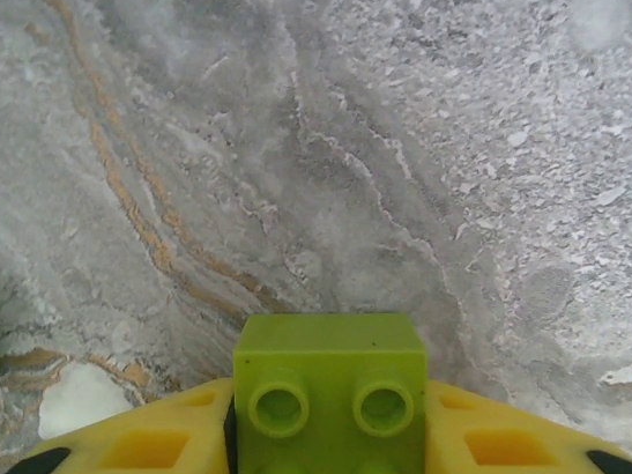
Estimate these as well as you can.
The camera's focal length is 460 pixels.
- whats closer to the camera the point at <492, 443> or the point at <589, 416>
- the point at <492, 443>
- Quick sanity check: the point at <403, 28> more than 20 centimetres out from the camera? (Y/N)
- N
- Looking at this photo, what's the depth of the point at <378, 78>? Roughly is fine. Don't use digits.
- nine centimetres
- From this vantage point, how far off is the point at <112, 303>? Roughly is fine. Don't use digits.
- nine centimetres
